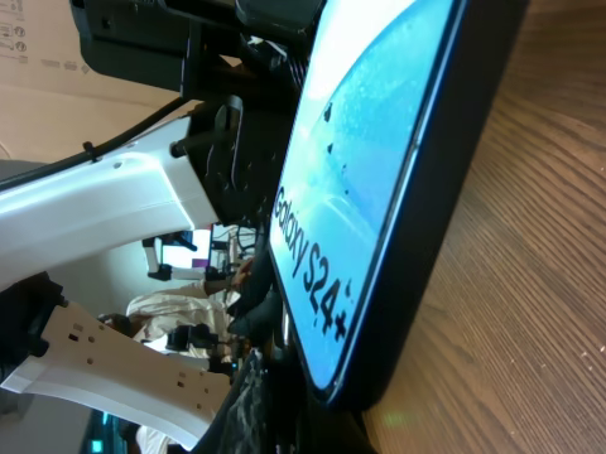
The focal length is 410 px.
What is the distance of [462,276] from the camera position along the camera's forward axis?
1.013 ft

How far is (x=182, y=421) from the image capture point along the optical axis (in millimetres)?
378

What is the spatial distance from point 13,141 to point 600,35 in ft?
3.399

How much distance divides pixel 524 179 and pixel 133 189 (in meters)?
0.238

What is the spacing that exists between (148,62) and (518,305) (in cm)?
25.2

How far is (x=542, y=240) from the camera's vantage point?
239mm

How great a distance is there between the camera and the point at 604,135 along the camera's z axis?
20.8cm

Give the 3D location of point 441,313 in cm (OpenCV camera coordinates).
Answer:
(11.2, 7.0, 33.2)

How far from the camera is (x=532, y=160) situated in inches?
9.94

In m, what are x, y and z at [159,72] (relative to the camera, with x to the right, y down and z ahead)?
(-0.073, -0.079, 0.207)

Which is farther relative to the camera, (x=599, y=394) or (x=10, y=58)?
(x=10, y=58)

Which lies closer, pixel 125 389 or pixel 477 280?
pixel 477 280

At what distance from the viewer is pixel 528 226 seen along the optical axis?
0.823 ft

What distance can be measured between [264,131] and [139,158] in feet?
0.243

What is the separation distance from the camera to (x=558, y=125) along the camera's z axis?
0.236m

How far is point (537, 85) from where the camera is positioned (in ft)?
0.833

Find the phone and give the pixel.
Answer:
(381, 151)

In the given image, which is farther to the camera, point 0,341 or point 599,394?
point 0,341
